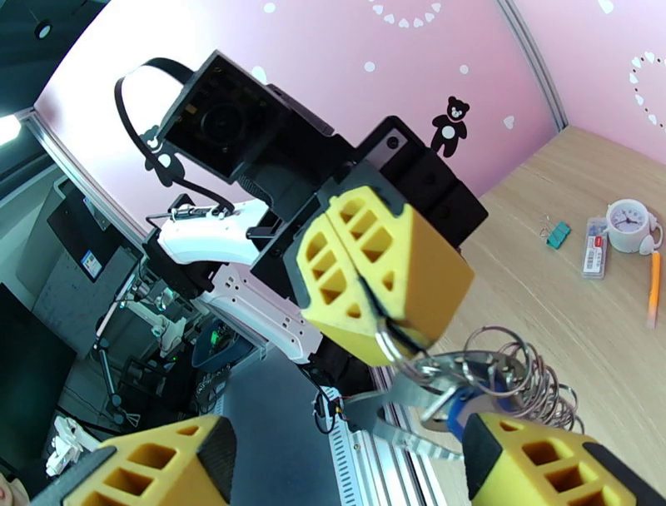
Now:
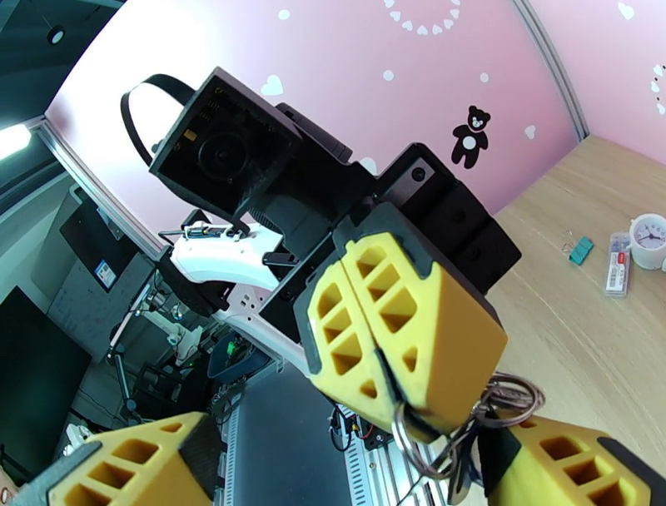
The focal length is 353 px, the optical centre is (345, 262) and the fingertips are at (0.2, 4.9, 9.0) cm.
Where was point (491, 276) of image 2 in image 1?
[461, 233]
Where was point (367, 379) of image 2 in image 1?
[352, 303]
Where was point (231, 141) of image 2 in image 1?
[229, 111]
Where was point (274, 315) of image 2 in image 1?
[264, 270]
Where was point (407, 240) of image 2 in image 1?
[383, 189]
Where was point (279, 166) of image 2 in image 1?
[271, 134]
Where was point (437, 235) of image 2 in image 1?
[411, 197]
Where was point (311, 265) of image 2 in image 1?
[298, 224]
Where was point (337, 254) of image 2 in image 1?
[322, 209]
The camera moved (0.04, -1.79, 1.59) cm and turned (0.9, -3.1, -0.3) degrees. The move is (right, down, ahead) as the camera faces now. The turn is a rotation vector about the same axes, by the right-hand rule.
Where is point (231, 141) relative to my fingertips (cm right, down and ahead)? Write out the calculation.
Match in image 1: (229, 111)
Lens distortion: too large to triangulate
Depth ≈ 10.7 cm
Right of the camera ≈ -3.8 cm
Down from the camera ≈ -4.0 cm
From the fingertips = (right, down, depth) - fingertips = (-3.8, -4.0, 10.7) - (0.2, 4.9, 9.0) = (-4.0, -8.9, 1.7) cm
Between the fingers? no
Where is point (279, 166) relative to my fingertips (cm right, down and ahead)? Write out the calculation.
Match in image 1: (271, 134)
Lens distortion: too large to triangulate
Depth ≈ 11.7 cm
Right of the camera ≈ -2.3 cm
Down from the camera ≈ -3.3 cm
From the fingertips = (right, down, depth) - fingertips = (-2.3, -3.3, 11.7) - (0.2, 4.9, 9.0) = (-2.5, -8.2, 2.7) cm
Between the fingers? no
